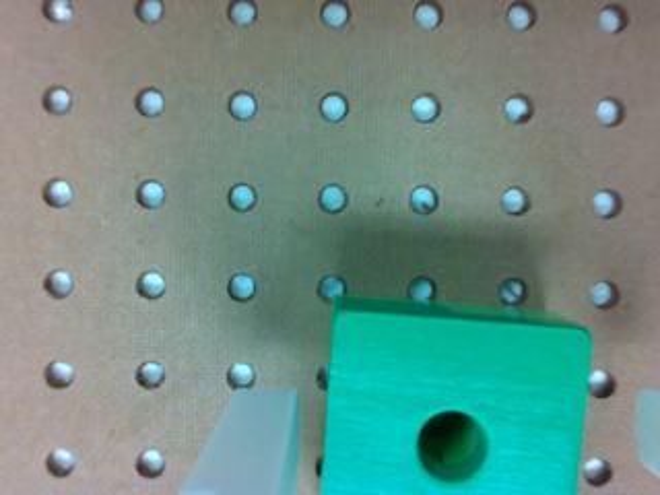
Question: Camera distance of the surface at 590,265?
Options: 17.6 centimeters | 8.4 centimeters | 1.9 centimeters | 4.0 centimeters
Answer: 17.6 centimeters

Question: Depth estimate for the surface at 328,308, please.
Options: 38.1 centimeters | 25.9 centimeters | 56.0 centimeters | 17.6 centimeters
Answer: 17.6 centimeters

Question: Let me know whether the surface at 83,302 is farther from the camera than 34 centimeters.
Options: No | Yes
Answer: No

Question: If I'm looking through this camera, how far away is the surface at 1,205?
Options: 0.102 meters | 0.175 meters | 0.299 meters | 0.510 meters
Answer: 0.175 meters

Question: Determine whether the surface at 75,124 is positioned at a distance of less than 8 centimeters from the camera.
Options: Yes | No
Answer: No

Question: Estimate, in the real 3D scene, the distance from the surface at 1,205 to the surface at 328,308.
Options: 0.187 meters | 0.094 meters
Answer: 0.094 meters

